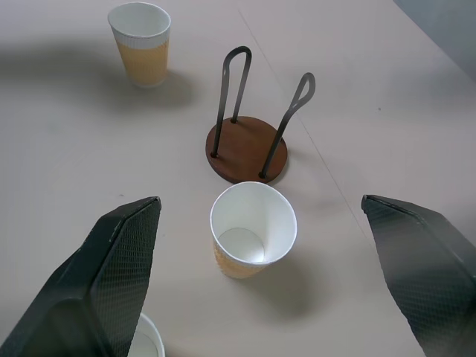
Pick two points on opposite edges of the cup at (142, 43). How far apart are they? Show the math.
True size ≈ 6.6 cm
Opposite edges: (120, 52), (169, 34)
Size in the image = √((169 - 120)² + (52 - 34)²) = 52 px
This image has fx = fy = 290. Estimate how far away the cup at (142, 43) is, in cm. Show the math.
Depth = focal length × true size / size in the image = 290 × 6.6 / 52 = 36.8 cm
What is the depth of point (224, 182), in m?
0.35
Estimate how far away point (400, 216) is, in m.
0.08
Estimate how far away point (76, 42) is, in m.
0.43
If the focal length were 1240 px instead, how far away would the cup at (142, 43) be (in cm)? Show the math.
Depth = focal length × true size / size in the image = 1240 × 6.6 / 52 = 157.4 cm
